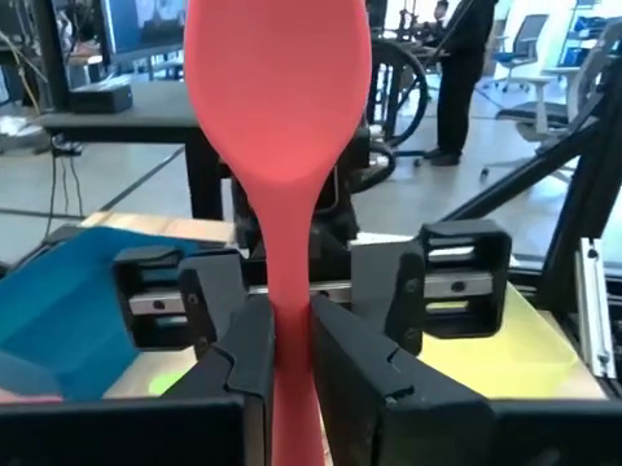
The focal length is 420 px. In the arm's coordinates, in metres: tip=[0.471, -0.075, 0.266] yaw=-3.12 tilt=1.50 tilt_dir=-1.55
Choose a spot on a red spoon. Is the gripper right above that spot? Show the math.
Red spoon: pixel (277, 143)
Where the gripper would land: (289, 310)
Offset right in the image ≈ -0.004 m
Offset up in the image ≈ 0.006 m
Image right, in the arm's axes = (cos(yaw), sin(yaw)) = (cos(-3.12), sin(-3.12)) = (-1.000, -0.022)
Image up, in the arm's axes = (-sin(yaw), cos(yaw)) = (0.022, -1.000)
Move = offset right × image right + offset up × image up = -0.004 × (-1.000, -0.022) + 0.006 × (0.022, -1.000) = (0.004, -0.006) m
New position = tip + move = (0.471, -0.075) + (0.004, -0.006) = (0.475, -0.081) m
Length of the move = √(0.004² + (-0.006)²) = 0.007 m
Lined up (within 0.02 m)? 0.007 < 0.02, so yes
